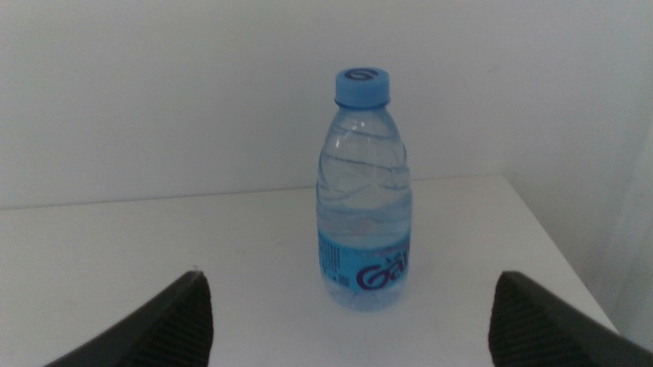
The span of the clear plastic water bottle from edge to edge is 6cm.
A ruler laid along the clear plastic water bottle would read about 16cm.
